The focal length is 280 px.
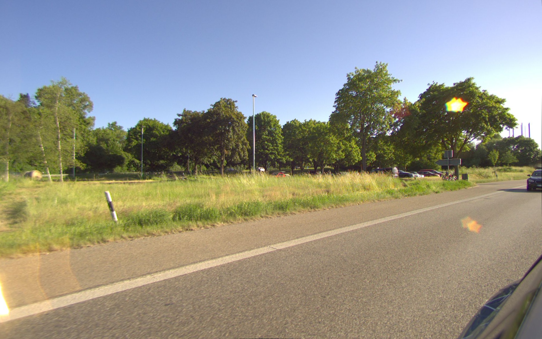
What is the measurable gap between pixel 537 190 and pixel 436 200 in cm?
1209

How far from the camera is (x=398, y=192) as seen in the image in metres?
15.1

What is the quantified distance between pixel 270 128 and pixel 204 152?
24.7m

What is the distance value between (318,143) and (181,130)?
24.8 metres

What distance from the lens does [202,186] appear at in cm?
1540

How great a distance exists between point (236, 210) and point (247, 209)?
406 millimetres

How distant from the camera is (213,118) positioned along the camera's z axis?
129 ft

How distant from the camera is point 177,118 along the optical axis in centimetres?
5127

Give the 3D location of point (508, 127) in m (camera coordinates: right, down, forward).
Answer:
(28.34, -4.38, 32.98)

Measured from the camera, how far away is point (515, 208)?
10.4 m

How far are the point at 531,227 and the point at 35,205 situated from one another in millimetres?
14882

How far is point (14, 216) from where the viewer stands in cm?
929

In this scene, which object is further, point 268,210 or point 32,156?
point 32,156

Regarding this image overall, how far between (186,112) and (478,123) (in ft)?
144

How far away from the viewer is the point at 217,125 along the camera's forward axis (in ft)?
125

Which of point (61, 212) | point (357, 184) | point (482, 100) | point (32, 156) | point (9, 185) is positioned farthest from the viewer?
point (482, 100)

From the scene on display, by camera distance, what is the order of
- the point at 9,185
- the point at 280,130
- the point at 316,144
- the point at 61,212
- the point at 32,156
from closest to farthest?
1. the point at 61,212
2. the point at 9,185
3. the point at 32,156
4. the point at 316,144
5. the point at 280,130

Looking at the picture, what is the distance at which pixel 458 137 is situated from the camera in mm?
38280

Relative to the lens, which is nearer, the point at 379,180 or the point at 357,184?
the point at 357,184

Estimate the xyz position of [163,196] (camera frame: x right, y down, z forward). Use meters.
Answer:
(-4.74, 1.33, 12.73)

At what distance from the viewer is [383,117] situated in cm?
3084

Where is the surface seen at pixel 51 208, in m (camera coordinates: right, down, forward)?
(-6.70, 1.28, 8.70)

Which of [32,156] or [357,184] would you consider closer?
[357,184]
